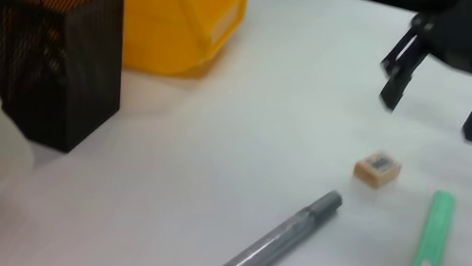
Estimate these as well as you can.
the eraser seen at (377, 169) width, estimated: 1.1 in
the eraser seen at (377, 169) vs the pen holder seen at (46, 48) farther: The eraser
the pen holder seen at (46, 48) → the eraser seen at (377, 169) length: 9.7 in
